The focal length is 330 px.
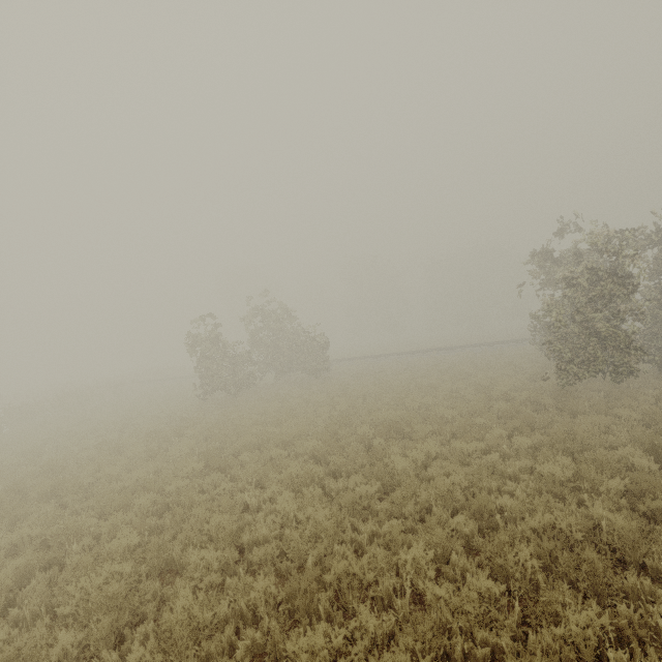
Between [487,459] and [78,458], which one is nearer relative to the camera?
[487,459]

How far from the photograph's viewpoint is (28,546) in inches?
255

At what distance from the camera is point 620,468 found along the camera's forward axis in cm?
679

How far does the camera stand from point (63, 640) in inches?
176

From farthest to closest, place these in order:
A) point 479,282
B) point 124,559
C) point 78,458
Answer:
point 479,282 > point 78,458 > point 124,559

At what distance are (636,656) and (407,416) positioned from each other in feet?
28.3

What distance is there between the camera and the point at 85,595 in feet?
17.0

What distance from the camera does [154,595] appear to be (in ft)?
17.6

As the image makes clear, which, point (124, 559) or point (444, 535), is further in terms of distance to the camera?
point (124, 559)

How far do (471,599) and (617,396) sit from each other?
1154 cm

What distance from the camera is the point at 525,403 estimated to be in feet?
40.8

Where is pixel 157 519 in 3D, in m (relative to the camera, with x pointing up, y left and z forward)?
(-4.28, 3.93, 7.51)

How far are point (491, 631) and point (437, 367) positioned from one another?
2022cm

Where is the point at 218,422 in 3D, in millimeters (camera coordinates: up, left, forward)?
(-4429, 5430, 16016)

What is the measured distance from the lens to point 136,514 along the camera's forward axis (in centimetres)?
775

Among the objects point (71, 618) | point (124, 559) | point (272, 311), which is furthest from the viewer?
point (272, 311)

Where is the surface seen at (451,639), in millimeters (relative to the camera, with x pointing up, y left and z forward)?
(-3534, -1379, 3789)

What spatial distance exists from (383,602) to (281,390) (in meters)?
17.5

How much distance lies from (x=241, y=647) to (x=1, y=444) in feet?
67.8

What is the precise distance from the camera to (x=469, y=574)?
4535mm

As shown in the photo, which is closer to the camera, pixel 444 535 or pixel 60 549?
pixel 444 535

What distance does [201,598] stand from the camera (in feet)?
14.4

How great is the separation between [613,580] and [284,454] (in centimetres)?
757
